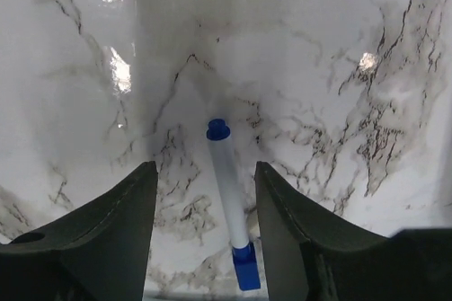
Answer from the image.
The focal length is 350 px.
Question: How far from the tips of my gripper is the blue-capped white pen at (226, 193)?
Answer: The blue-capped white pen at (226, 193) lies roughly 20 mm from the fingertips.

